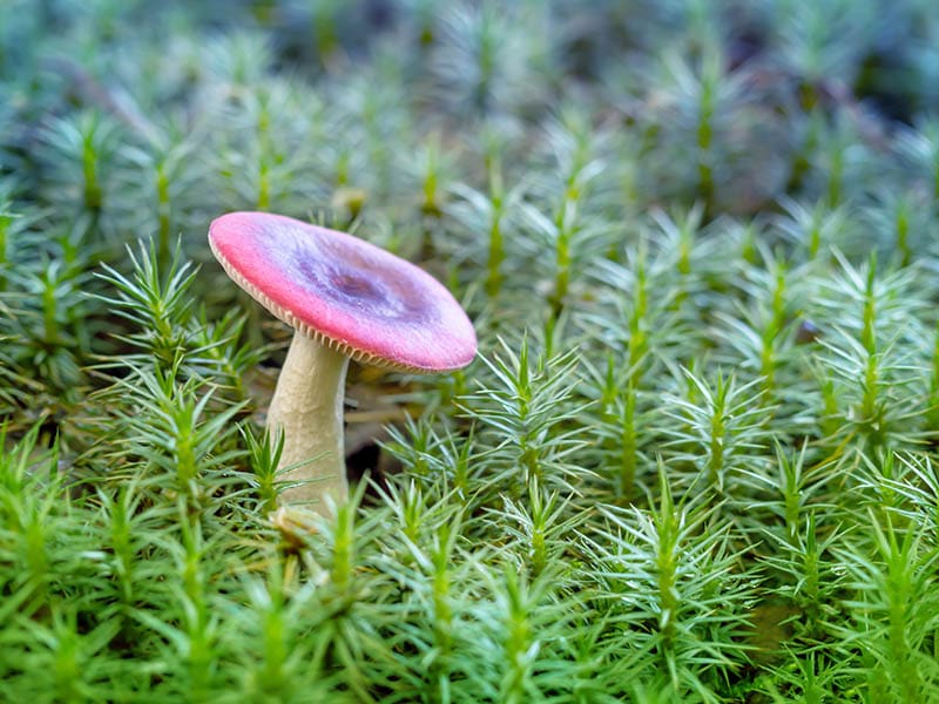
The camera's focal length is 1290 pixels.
the mushroom stem at (310, 421) distance to camera: 7 in
